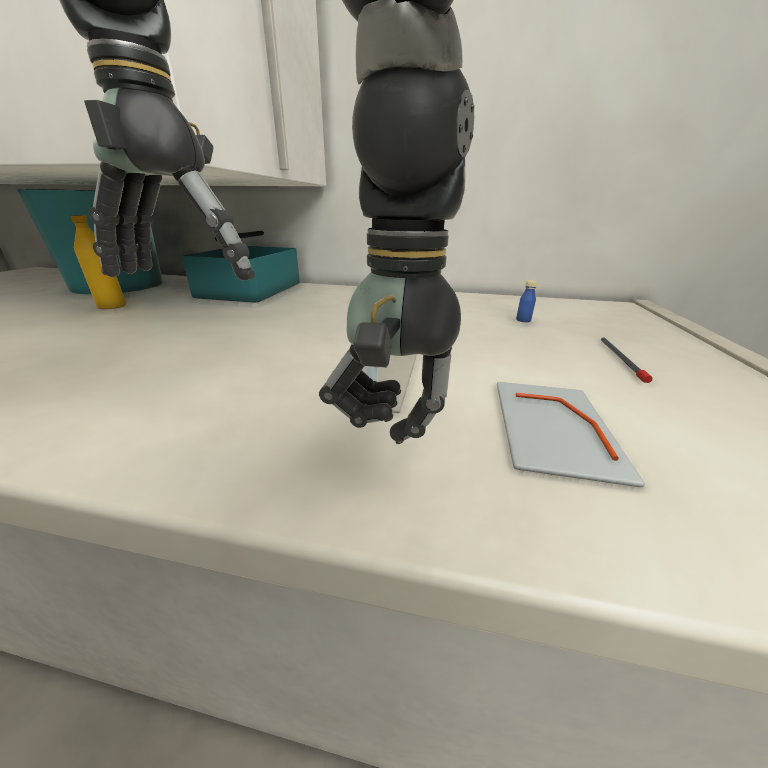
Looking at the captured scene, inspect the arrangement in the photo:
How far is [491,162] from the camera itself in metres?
1.04

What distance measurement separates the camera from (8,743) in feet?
2.71

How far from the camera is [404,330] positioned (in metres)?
0.24

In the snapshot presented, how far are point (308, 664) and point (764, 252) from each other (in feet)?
5.35

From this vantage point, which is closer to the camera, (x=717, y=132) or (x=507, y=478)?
(x=507, y=478)

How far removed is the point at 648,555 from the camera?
0.30m

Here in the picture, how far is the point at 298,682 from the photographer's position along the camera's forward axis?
2.156 ft

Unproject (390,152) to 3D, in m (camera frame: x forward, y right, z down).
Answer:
(0.194, 0.004, -0.135)

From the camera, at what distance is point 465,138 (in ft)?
0.67

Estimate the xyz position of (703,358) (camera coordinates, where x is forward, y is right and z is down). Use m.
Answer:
(0.702, 0.676, -0.054)

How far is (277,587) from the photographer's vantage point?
19.94 inches

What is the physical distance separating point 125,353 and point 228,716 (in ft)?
3.06

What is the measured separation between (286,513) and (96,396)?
16.63 inches

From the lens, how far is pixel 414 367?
64.0cm

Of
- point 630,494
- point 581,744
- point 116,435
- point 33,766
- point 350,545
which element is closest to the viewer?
point 350,545

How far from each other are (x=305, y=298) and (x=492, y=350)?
65.8cm

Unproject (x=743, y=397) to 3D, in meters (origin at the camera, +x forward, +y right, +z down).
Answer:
(0.556, 0.603, 0.023)

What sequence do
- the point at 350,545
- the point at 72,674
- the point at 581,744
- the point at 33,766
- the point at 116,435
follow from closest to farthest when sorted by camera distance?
1. the point at 350,545
2. the point at 116,435
3. the point at 581,744
4. the point at 33,766
5. the point at 72,674

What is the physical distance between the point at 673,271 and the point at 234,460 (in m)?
1.38

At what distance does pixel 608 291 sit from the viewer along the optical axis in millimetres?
1137

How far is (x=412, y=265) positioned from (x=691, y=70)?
124.9 centimetres

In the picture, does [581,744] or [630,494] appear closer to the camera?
[630,494]

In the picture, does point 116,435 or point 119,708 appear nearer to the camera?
point 116,435
